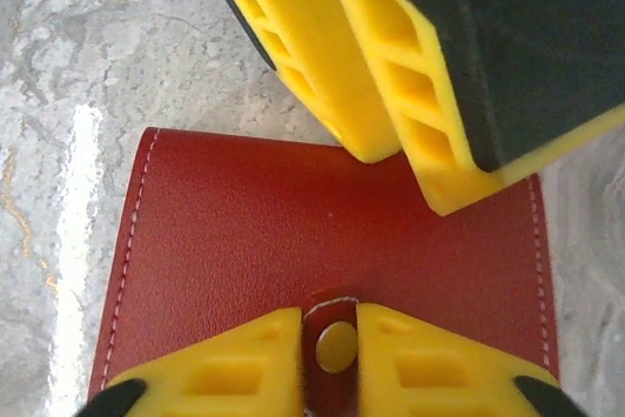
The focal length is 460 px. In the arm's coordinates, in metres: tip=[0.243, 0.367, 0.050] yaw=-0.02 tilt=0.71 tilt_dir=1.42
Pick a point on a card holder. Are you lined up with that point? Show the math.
Card holder: at (240, 237)
Going straight down, the gripper lands at: (329, 329)
Offset right in the picture: about -0.019 m
Offset up in the picture: about 0.020 m
Picture right, in the arm's axes = (cos(yaw), sin(yaw)) = (cos(-0.02), sin(-0.02)) = (1.000, -0.020)
Picture up, in the arm's axes = (-sin(yaw), cos(yaw)) = (0.020, 1.000)
Move = offset right * picture right + offset up * picture up = -0.019 * (1.000, -0.020) + 0.020 * (0.020, 1.000) = (-0.019, 0.020) m
Goal = tip + move = (0.243, 0.367) + (-0.019, 0.020) = (0.224, 0.387) m
Distance to move = sqrt((-0.019)^2 + 0.020^2) = 0.028 m
Lined up (within 0.02 m)? 0.028 >= 0.02, so no
